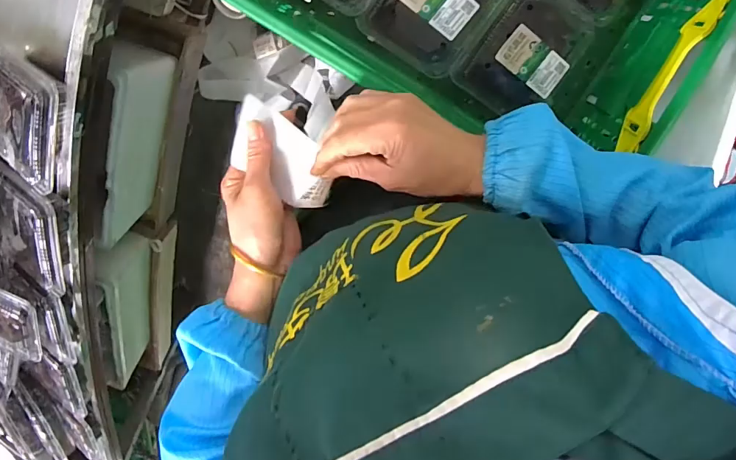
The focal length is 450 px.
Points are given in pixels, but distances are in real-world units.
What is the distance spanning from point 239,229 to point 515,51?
37.6 cm

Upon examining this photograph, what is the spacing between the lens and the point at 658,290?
163mm

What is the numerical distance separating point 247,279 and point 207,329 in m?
0.055

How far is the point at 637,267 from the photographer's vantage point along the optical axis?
186mm

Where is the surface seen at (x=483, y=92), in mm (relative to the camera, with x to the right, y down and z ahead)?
(142, -169, 527)

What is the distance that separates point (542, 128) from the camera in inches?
12.39

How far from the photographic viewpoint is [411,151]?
12.26 inches

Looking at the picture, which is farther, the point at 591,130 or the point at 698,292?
the point at 591,130

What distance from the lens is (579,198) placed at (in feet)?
1.010

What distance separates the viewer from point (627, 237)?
1.020ft

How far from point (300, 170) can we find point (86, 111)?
0.320 metres

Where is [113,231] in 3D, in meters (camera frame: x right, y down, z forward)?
(-0.440, 0.024, 0.694)

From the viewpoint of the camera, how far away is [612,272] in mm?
203

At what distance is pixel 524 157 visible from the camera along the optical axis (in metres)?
0.309

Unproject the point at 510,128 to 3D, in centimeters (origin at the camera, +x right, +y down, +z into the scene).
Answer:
(10.9, -7.7, 32.8)

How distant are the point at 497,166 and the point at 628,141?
231mm

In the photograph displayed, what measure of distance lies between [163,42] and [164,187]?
287 mm

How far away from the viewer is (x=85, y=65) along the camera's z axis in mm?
423

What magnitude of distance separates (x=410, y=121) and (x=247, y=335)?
0.213 meters
